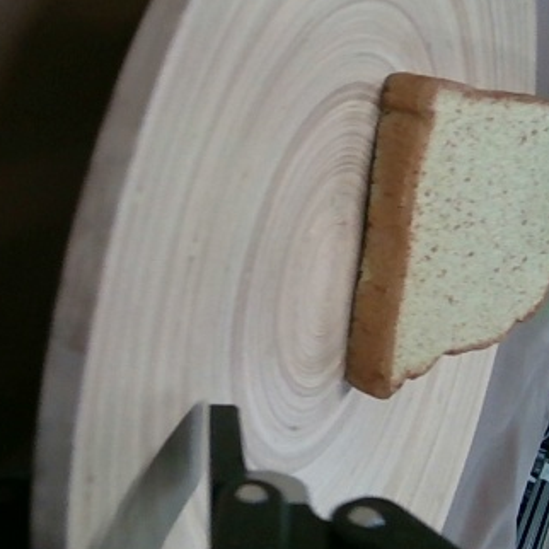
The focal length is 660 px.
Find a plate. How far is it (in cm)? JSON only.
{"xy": [261, 169], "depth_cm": 16.0}
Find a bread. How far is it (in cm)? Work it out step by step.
Position in the image: (474, 229)
Endpoints: (450, 354), (485, 90)
Size in the image = √((485 - 450)² + (354 - 90)²) = 266 px
Actual size ≈ 10.0 cm
Depth = focal length · actual size / size in the image = 660 · 10.0 / 266 = 24.8 cm
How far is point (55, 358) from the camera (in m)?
0.087
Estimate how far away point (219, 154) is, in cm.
13.3
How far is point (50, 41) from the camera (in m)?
0.123
